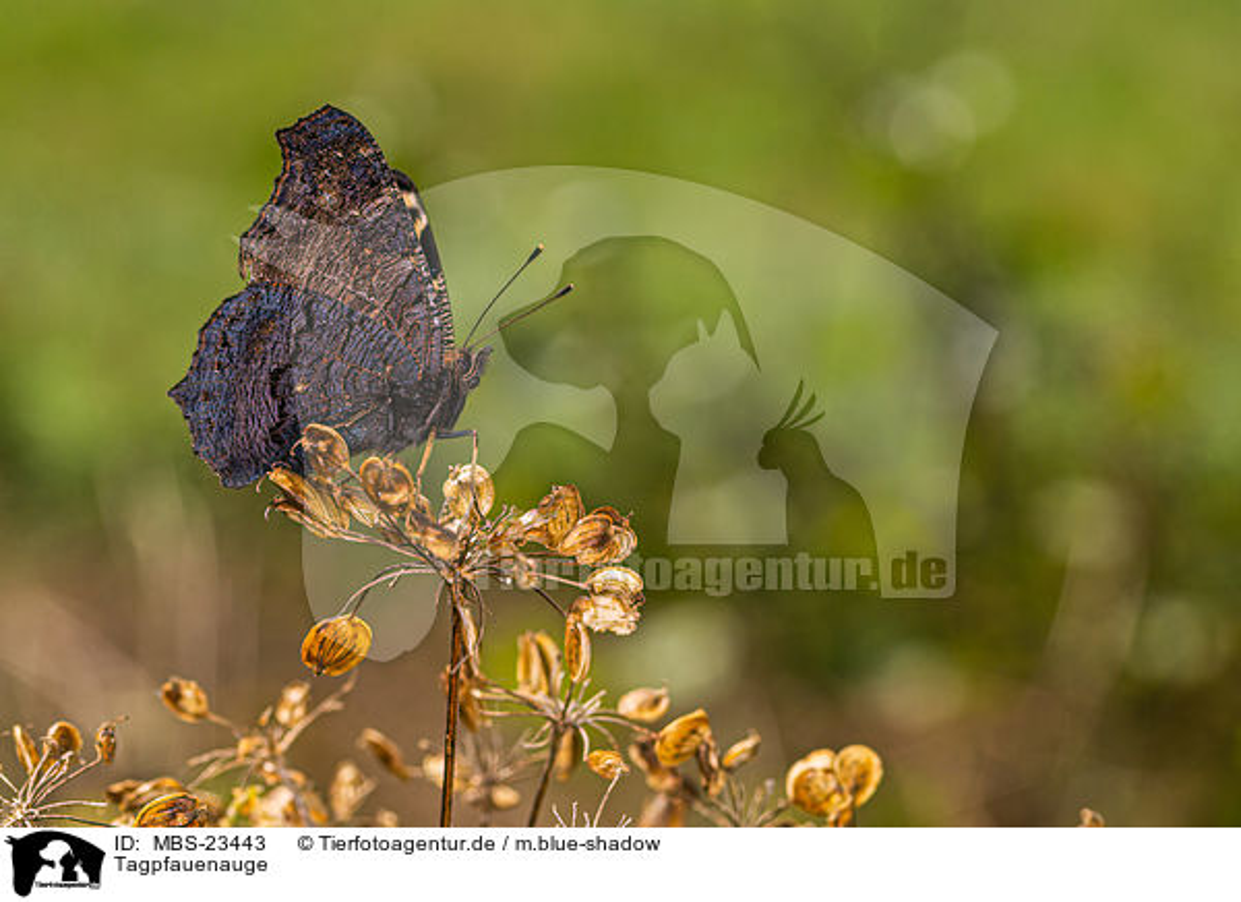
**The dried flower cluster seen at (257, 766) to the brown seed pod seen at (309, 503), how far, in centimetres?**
Roughly 3 centimetres in a straight line.

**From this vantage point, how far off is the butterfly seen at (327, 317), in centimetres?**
The depth is 14 centimetres.

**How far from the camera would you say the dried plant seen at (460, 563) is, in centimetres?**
12 centimetres.

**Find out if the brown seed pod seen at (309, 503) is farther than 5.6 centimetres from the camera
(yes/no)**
Yes.

